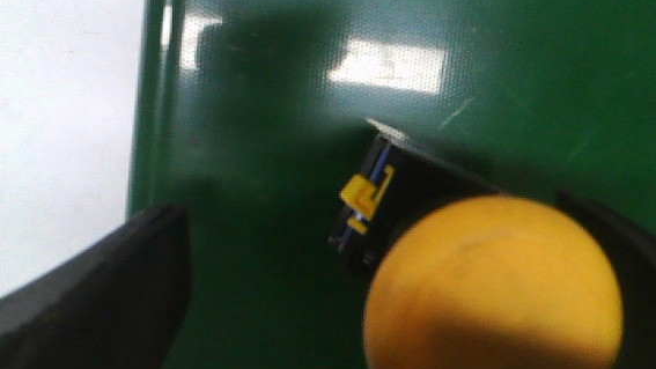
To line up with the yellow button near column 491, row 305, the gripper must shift right.
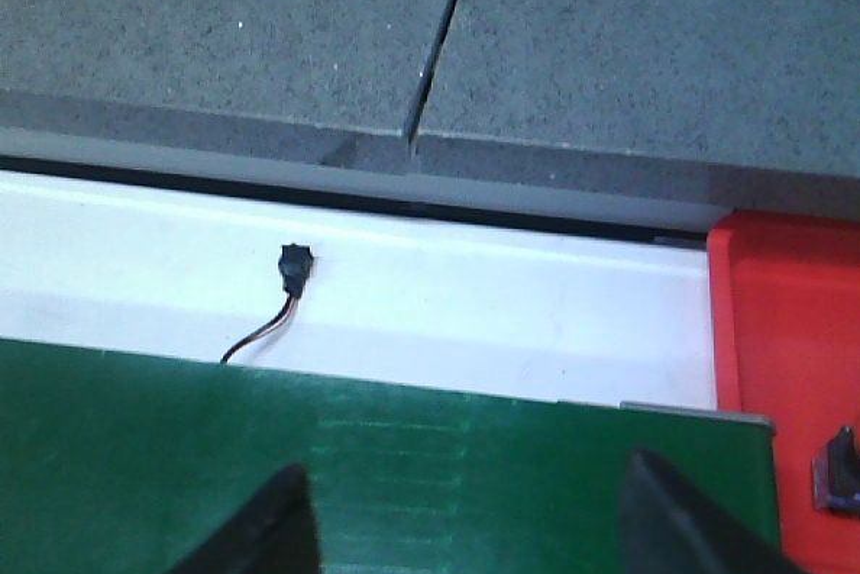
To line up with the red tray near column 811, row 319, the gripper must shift right.
